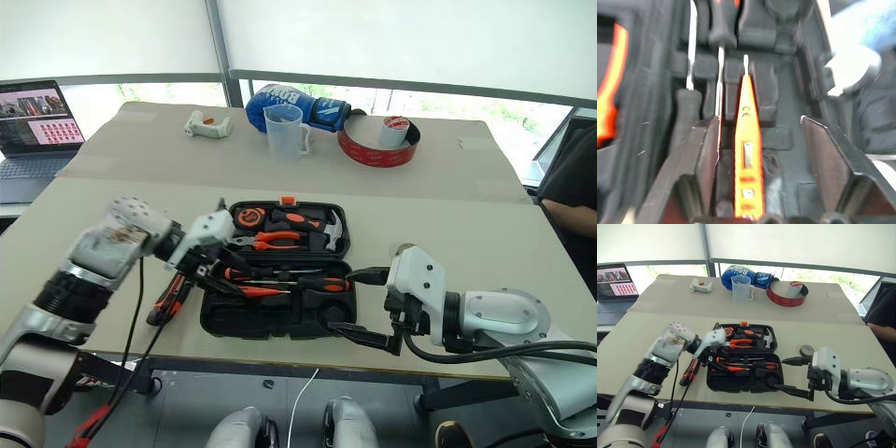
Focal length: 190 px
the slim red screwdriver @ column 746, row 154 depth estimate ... 122 mm
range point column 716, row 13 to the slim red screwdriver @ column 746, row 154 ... 122 mm
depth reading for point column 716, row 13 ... 160 mm
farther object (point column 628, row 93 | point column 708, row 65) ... point column 708, row 65
